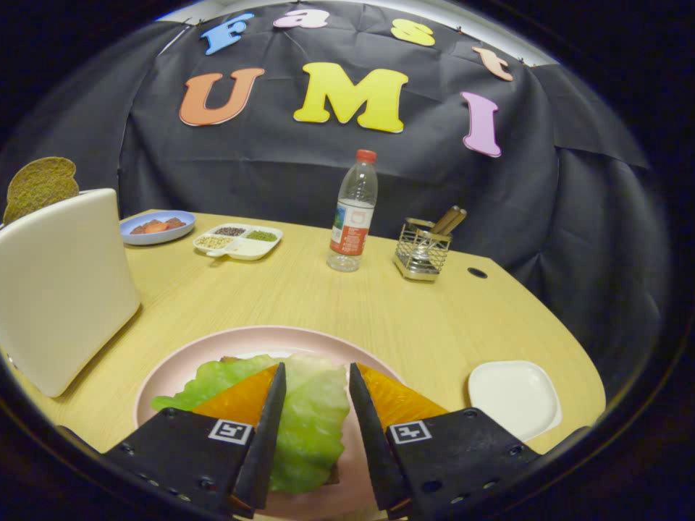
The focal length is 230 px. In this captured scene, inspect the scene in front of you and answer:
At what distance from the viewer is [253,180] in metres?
0.667

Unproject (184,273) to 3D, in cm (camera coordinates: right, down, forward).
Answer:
(-26.0, 2.2, 30.6)

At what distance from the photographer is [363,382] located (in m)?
0.113

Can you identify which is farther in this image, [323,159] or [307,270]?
[323,159]

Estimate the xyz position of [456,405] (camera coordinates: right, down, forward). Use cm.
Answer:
(11.1, 15.9, 16.4)

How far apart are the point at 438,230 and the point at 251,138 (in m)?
0.649

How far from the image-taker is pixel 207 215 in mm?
631

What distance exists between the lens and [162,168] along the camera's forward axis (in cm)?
57.5

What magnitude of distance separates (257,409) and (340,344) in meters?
0.132

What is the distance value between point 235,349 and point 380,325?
17.5 cm

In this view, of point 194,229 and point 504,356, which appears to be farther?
point 194,229

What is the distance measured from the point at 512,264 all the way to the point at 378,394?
997 millimetres

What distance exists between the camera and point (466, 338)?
10.91 inches

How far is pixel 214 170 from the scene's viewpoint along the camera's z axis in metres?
0.629

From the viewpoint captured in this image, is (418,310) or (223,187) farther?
(223,187)

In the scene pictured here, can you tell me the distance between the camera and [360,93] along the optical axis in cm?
57.9

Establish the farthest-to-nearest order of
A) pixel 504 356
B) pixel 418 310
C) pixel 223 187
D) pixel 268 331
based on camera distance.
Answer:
pixel 223 187 → pixel 418 310 → pixel 504 356 → pixel 268 331

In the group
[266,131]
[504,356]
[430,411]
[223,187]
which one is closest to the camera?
[430,411]

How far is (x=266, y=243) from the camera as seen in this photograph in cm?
44.6

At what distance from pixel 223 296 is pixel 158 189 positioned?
723 millimetres

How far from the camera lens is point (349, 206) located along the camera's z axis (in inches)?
14.85

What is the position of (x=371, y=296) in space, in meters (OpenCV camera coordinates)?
(0.037, 0.063, 0.354)

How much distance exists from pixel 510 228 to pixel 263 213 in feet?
3.060
